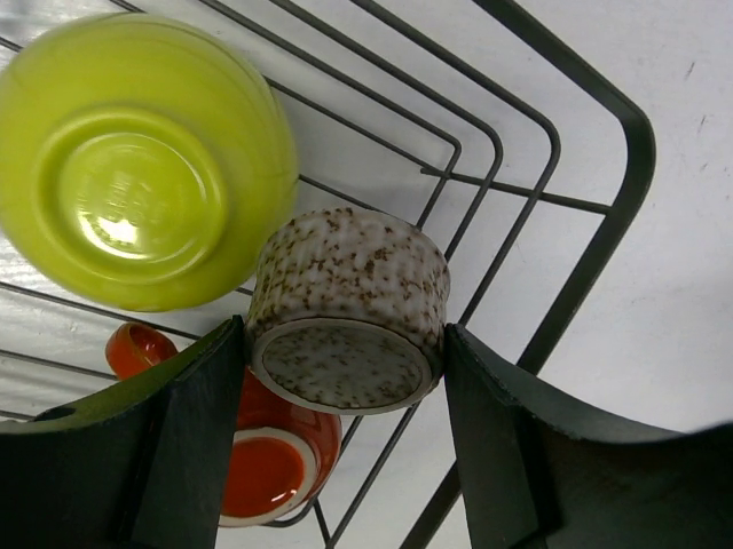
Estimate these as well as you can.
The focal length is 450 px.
Question: If you push the lime-green bowl at (149,165) toward the centre of the photo, on which side of it are you, left or right? Return JSON.
Answer: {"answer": "left"}

Question: Suppose you trimmed away the left half of the picture. Would most of the lime-green bowl at (149,165) remain? Return JSON.
Answer: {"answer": "no"}

